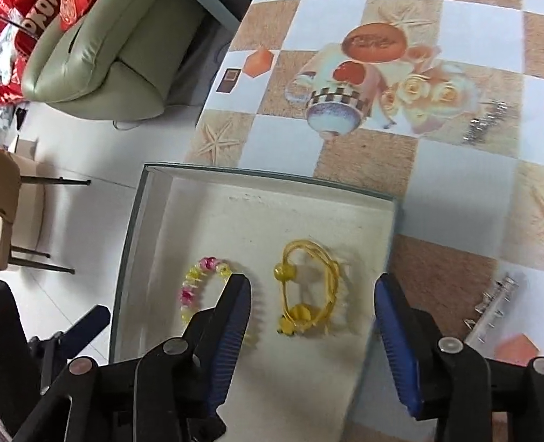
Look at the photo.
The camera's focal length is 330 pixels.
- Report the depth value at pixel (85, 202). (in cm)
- About 146.3 centimetres.
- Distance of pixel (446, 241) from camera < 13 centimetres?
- Nope.
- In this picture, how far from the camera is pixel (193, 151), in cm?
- About 29.3 centimetres.
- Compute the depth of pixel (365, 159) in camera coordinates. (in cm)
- About 21.3 centimetres.
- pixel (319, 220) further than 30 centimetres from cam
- Nope.
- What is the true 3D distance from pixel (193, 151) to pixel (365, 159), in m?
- About 0.158 metres.
